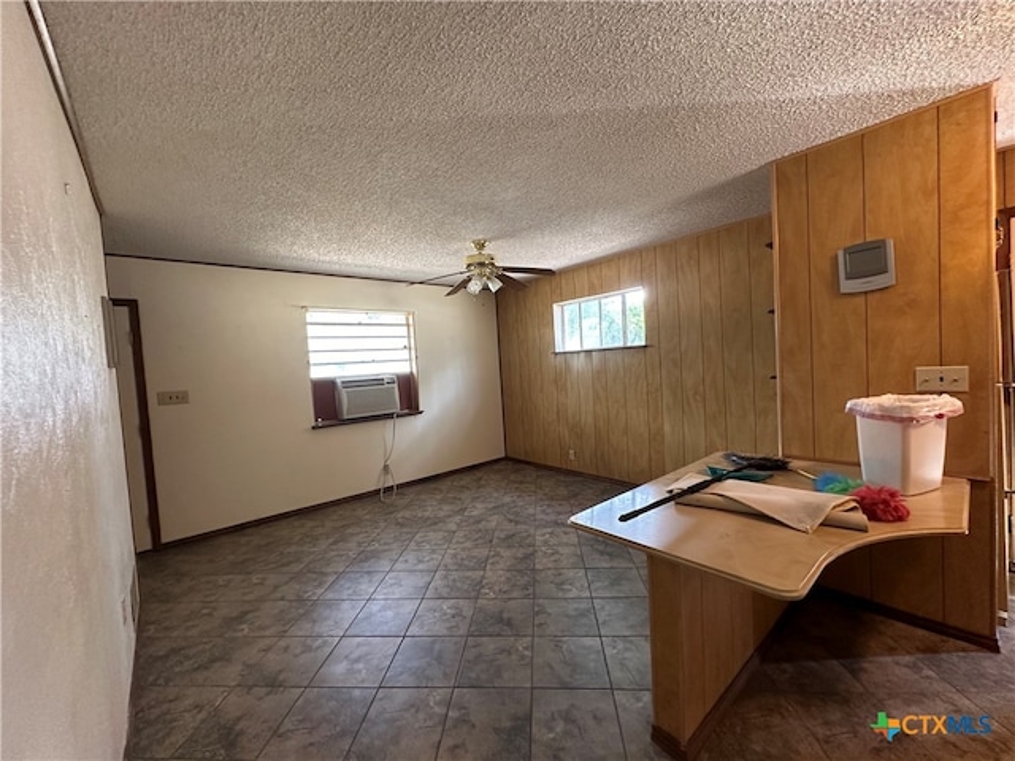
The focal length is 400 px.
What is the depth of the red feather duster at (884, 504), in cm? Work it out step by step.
Opposite edges: (856, 502), (908, 506)
Actual span ≈ 16.0 cm
Span in the image = √((908 − 856)² + (506 − 502)²) = 52 px
Depth = focal length × actual span / span in the image = 400 × 16.0 / 52 = 123.1 cm
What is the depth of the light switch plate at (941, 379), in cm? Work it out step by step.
Opposite edges: (914, 380), (969, 379)
Actual span ≈ 23.7 cm
Span in the image = √((969 − 914)² + (380 − 379)²) = 55 px
Depth = focal length × actual span / span in the image = 400 × 23.7 / 55 = 172.4 cm
